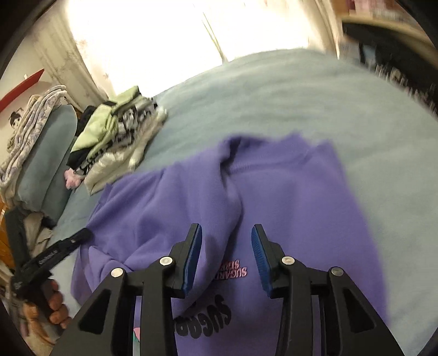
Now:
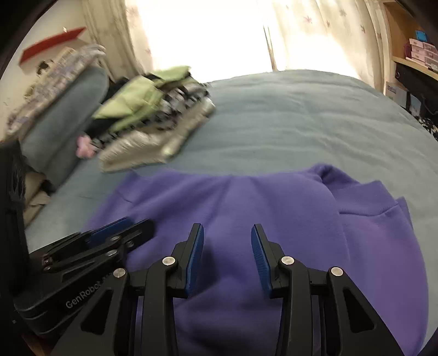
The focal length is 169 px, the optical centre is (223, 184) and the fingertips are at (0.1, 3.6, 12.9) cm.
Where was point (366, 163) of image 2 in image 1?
[298, 122]
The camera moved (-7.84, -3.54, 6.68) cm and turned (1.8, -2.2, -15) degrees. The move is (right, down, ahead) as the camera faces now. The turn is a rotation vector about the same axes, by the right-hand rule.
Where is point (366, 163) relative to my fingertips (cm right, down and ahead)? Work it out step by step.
Same point in image 1: (298, 122)
Lens distortion: too large to triangulate
Depth by eye ~ 21.0 cm
Right of the camera ~ 24.8 cm
Down from the camera ~ -3.6 cm
Offset = (right, down, depth) - fingertips = (24.8, -3.6, 21.0) - (0.1, 3.6, 12.9) = (24.7, -7.2, 8.1) cm
Is that point where the fingertips would close? no
